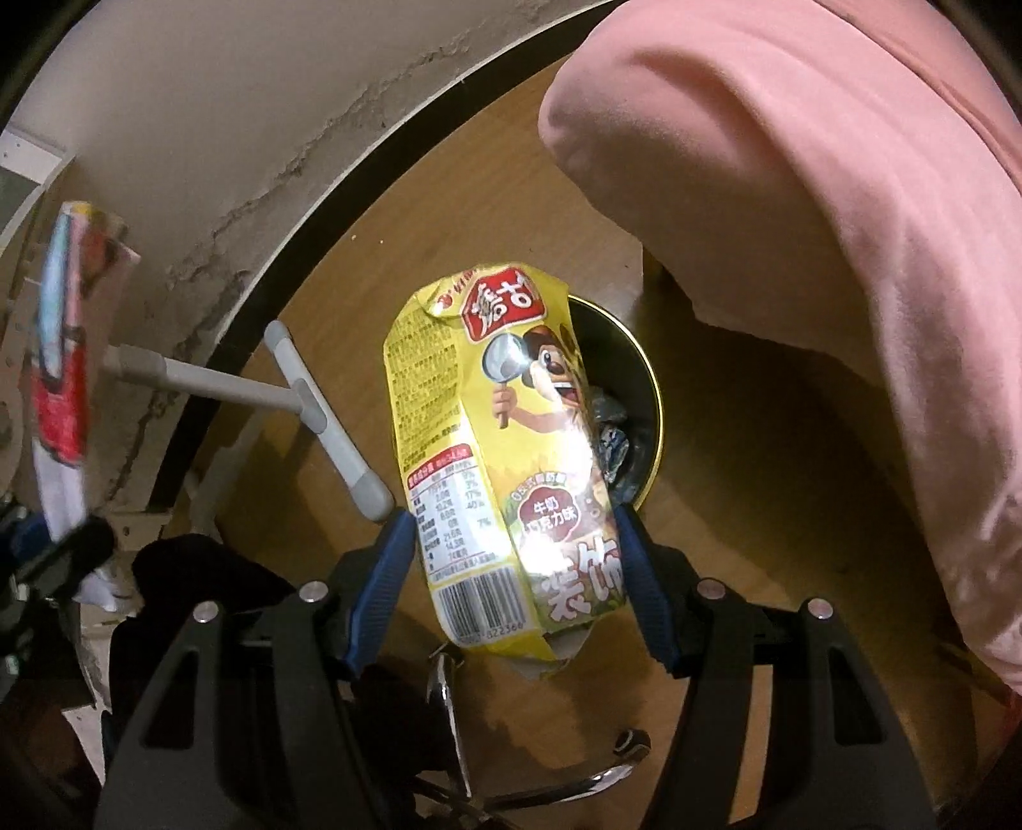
width of the yellow snack box in scene (inches)	2.3
